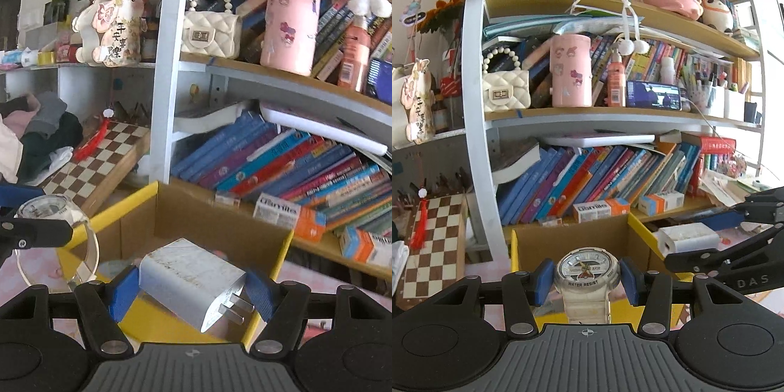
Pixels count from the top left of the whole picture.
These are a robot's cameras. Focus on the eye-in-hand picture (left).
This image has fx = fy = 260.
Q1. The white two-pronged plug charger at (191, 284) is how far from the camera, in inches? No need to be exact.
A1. About 5in

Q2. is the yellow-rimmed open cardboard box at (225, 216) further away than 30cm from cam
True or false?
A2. True

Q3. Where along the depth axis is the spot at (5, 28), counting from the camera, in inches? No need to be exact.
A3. About 40in

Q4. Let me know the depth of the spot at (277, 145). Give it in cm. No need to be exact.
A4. About 49cm

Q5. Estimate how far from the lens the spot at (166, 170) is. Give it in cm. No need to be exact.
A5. About 54cm

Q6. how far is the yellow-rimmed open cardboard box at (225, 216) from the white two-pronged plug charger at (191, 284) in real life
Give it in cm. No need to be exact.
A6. About 28cm

